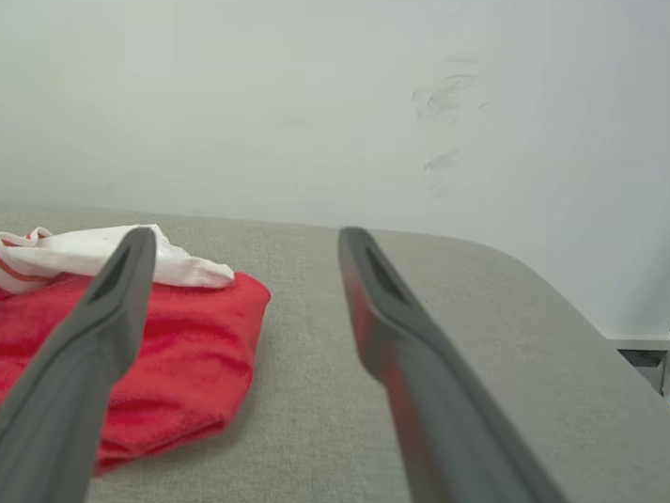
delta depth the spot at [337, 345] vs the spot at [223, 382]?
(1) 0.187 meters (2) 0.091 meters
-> 2
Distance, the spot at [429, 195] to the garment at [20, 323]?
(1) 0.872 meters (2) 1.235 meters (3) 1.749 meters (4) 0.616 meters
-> 4
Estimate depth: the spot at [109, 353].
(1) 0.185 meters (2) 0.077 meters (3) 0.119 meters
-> 2
